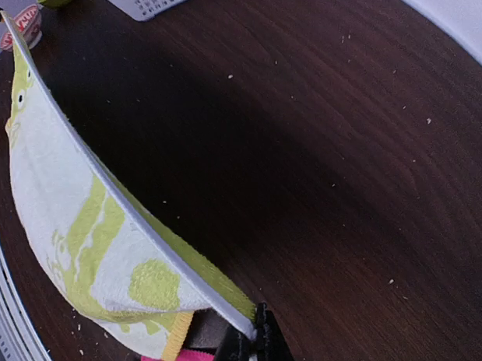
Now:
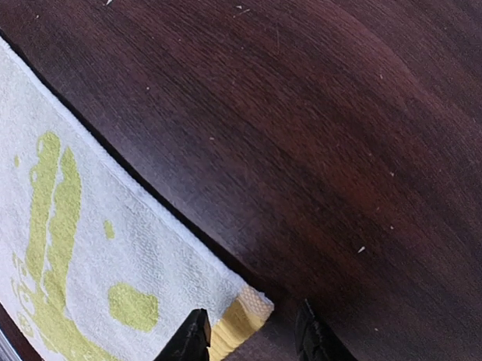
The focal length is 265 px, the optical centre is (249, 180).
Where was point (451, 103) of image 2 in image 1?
[363, 134]
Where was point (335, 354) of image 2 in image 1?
on the gripper
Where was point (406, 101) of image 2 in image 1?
[346, 134]
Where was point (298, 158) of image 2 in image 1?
[308, 149]
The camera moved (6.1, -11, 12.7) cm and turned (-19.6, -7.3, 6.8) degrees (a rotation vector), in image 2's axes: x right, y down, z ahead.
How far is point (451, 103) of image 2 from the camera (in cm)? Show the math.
Match in image 1: (363, 134)
Lens distortion: too large to triangulate
Estimated depth ≈ 7.1 cm
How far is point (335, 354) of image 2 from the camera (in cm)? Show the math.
Match in image 1: it moves with the camera, so can't triangulate
Estimated depth ≈ 6.0 cm
